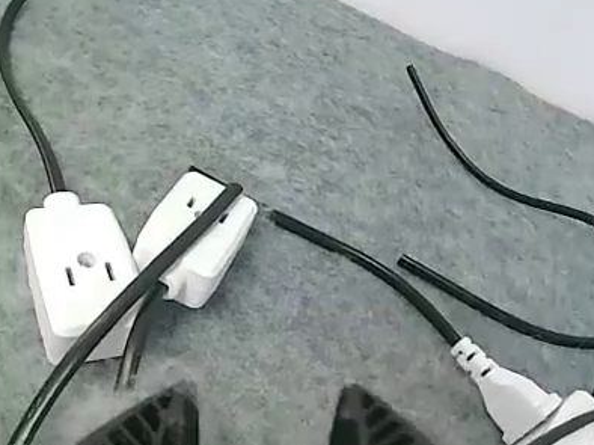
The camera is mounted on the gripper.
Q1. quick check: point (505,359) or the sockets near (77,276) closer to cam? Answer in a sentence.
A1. Point (505,359) and the sockets near (77,276) differ in depth, and the closer of them is the sockets near (77,276).

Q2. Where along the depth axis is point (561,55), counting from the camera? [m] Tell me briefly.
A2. The camera sees point (561,55) at a depth of 0.420 metres.

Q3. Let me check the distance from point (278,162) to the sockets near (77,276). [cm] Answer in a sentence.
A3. The 3D distance between point (278,162) and the sockets near (77,276) comes to 12.4 centimetres.

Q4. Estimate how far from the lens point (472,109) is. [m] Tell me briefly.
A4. The camera sees point (472,109) at a depth of 0.394 metres.

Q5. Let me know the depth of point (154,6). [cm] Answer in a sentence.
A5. From where the picture was taken, point (154,6) is about 34.2 centimetres away.

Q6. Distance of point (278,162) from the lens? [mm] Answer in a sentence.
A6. Seen from the camera, point (278,162) lies at a depth of 301 millimetres.

